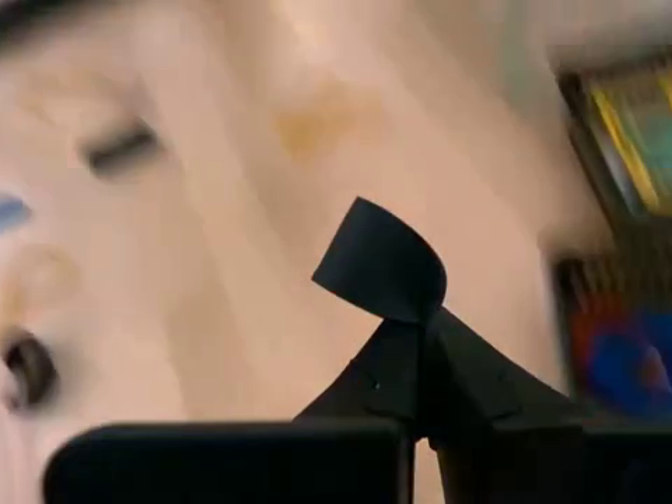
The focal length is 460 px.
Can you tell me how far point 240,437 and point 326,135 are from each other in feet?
1.091

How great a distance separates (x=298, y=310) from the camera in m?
0.291

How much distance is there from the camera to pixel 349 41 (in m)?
0.394

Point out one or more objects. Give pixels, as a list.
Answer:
- black band (380, 262)

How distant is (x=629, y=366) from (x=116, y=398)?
294 millimetres

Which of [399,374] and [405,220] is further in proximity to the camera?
[405,220]

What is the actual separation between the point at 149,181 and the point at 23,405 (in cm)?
17.7

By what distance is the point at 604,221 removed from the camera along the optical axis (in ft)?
0.858

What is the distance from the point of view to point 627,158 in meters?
0.248

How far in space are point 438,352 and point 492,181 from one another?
23.7 centimetres

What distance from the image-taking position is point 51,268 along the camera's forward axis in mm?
362

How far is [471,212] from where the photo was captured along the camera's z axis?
289 mm

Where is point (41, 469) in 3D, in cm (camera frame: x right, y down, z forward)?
(-17.5, 13.0, 28.9)

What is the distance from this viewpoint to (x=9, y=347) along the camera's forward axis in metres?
0.318

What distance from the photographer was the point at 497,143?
30.7 centimetres

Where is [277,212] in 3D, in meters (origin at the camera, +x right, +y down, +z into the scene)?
(-0.041, -0.029, 0.330)

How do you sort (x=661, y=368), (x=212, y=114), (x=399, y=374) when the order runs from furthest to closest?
(x=212, y=114) > (x=661, y=368) > (x=399, y=374)

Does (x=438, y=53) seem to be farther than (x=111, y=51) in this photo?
No
